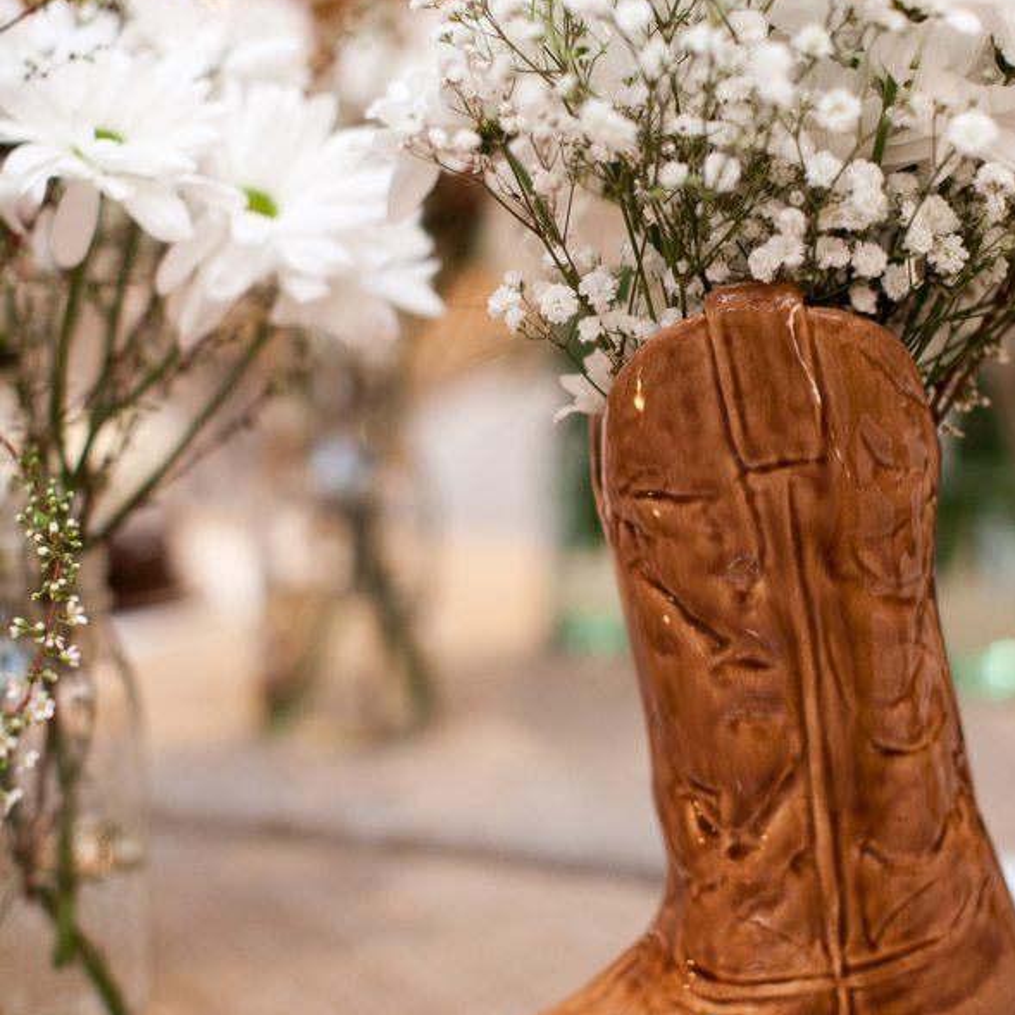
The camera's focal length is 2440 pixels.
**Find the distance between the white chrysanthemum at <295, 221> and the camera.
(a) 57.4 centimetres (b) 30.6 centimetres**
(a)

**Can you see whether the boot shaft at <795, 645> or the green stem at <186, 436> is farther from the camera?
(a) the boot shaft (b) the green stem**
(b)

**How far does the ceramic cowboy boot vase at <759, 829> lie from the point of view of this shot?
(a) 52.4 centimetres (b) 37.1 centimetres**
(a)

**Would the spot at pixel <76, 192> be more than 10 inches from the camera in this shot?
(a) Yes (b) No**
(a)

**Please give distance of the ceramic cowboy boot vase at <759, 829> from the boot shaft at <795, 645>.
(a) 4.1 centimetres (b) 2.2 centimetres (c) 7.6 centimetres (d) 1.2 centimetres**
(a)

